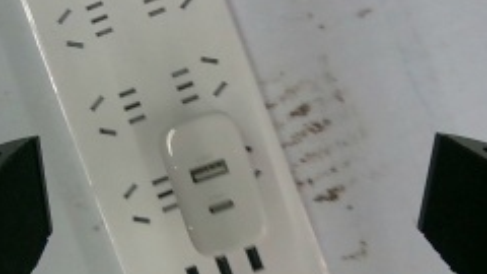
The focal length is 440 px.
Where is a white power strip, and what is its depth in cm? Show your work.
Pixel: (106, 57)
Endpoints: (73, 141), (252, 75)
Span in the image = √((252 - 73)² + (141 - 75)²) = 191 px
True span ≈ 8.5 cm
Depth = focal length × true span / span in the image = 440 × 8.5 / 191 = 19.6 cm
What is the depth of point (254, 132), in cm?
19.8
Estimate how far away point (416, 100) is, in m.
0.226
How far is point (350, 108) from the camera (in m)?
0.226
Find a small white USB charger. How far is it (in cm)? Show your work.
Pixel: (214, 181)
Endpoints: (193, 118), (236, 247)
Span in the image = √((236 - 193)² + (247 - 118)²) = 136 px
True span ≈ 6.1 cm
Depth = focal length × true span / span in the image = 440 × 6.1 / 136 = 19.7 cm
